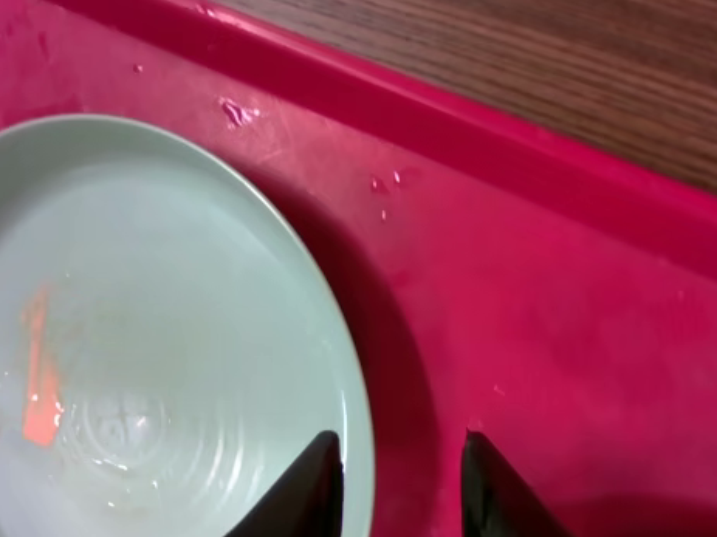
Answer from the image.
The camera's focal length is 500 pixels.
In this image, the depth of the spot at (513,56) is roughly 0.131 m.
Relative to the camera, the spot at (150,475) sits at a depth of 0.167 m.
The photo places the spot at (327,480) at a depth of 0.079 m.
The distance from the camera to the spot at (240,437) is 0.155 m.
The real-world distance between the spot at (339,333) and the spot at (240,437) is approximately 0.047 m.
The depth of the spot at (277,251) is 0.147 m.
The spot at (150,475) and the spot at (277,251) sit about 0.086 m from each other.
